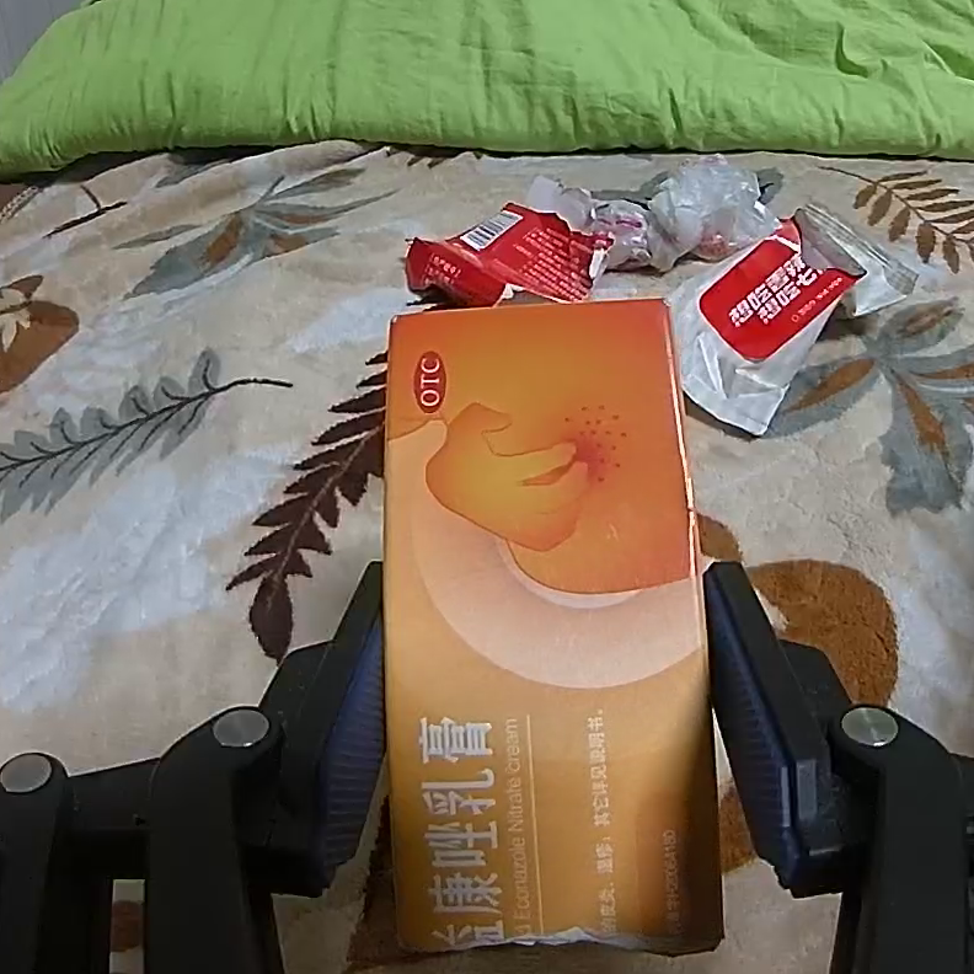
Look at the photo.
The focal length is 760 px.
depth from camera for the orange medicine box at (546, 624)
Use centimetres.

Depth: 10.0 cm.

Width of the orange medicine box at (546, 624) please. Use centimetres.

Roughly 4.4 cm.

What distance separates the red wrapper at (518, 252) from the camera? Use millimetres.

Somewhere near 367 mm.

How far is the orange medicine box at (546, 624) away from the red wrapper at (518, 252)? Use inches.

That's roughly 11.2 in.

